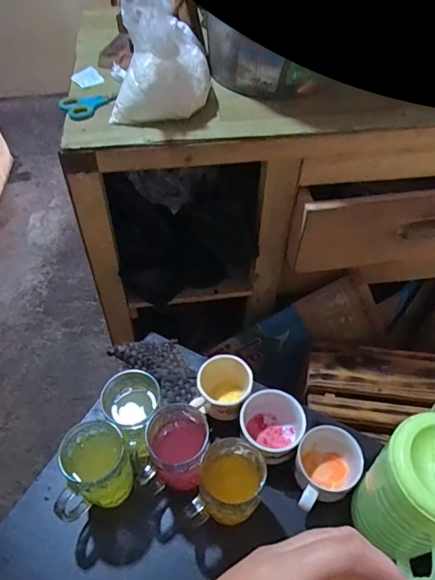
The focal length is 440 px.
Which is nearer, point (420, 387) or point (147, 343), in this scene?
point (147, 343)

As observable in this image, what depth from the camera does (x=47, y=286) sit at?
1.74m

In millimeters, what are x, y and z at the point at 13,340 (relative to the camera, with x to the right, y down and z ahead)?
(-722, 179, 1548)

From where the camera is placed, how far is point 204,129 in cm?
61.5

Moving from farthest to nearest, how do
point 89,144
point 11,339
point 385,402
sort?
1. point 11,339
2. point 385,402
3. point 89,144

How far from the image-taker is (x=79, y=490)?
0.49m

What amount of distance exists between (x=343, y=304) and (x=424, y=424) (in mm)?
393

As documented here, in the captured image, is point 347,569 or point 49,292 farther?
point 49,292

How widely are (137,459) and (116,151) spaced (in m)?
0.40

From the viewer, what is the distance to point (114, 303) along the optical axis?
80.5 cm

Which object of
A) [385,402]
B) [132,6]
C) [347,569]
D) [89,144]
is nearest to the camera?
[347,569]

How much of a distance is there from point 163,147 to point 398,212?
1.229 feet

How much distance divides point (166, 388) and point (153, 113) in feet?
1.30

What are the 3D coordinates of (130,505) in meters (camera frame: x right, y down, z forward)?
(-0.113, 0.278, 0.566)

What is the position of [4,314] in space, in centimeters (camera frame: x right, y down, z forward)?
(-78.0, 8.9, 160.4)

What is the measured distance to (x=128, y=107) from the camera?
0.60m

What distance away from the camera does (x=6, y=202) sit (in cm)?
210.1

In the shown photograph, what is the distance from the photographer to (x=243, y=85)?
26.15 inches

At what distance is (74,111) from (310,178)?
35.9 centimetres

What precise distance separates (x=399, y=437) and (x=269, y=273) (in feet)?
1.40

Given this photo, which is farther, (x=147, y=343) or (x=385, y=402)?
(x=385, y=402)

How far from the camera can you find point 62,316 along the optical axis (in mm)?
1636

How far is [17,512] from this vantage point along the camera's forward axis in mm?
569
